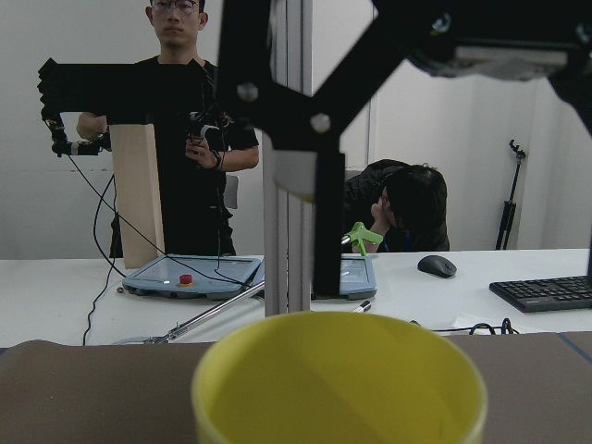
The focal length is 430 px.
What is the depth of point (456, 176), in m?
2.539
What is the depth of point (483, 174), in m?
2.543
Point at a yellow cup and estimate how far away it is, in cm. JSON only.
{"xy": [327, 378], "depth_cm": 13.6}
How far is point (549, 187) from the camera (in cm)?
222.7
